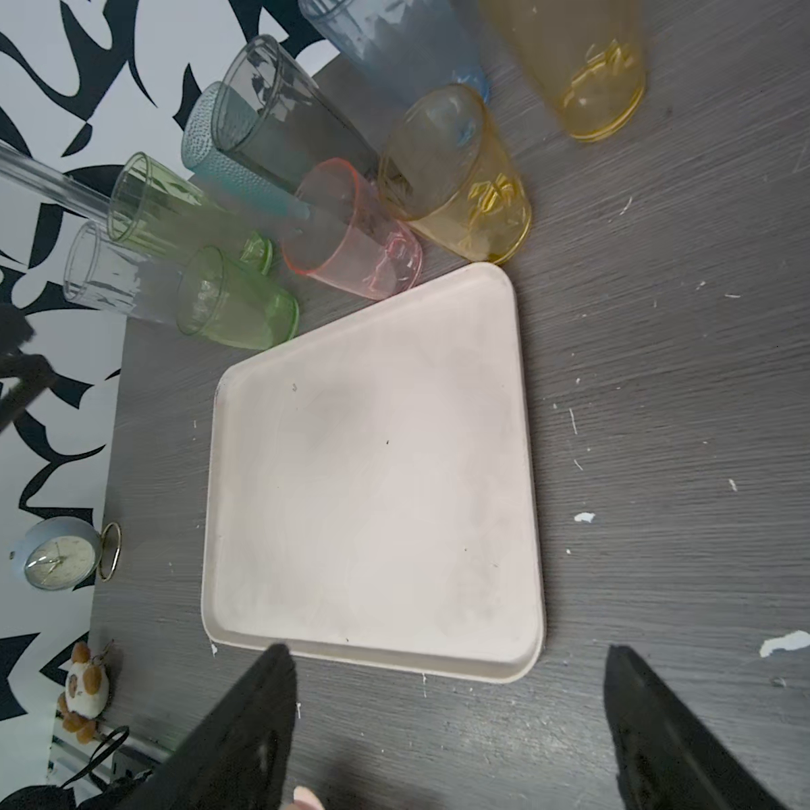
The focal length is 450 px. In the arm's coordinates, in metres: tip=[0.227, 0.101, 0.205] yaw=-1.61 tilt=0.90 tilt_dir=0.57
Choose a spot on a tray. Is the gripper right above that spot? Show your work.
Tray: pixel (370, 476)
Going straight down, the gripper lands at: (671, 580)
Gap right in the image ≈ -0.226 m
Gap up in the image ≈ 0.063 m
Image right, in the arm's axes = (cos(yaw), sin(yaw)) = (cos(-1.61), sin(-1.61)) = (-0.039, -0.999)
Image up, in the arm's axes = (-sin(yaw), cos(yaw)) = (0.999, -0.039)
Move = gap right × image right + gap up × image up = -0.226 × (-0.039, -0.999) + 0.063 × (0.999, -0.039) = (0.072, 0.223) m
Target = tip + move = (0.227, 0.101) + (0.072, 0.223) = (0.299, 0.324) m
Length of the move = √(0.072² + 0.223²) = 0.234 m
Lined up (within 0.02 m)? 0.234 ≥ 0.02, so no
